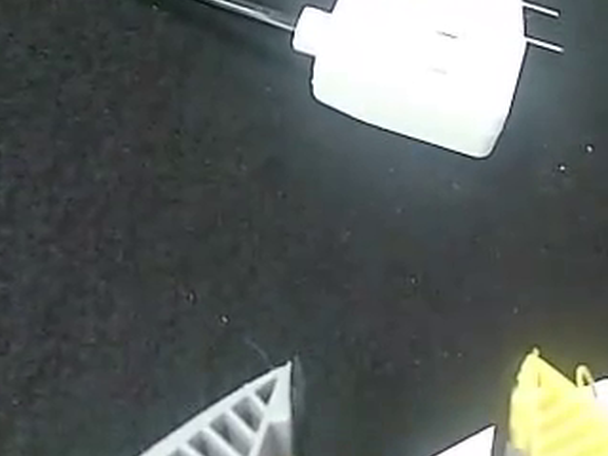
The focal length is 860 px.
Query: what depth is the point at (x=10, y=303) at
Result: approximately 190 mm
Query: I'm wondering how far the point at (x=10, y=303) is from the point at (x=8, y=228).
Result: approximately 18 mm
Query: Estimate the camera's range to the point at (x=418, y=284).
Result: approximately 200 mm
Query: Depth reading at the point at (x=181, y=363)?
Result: approximately 186 mm
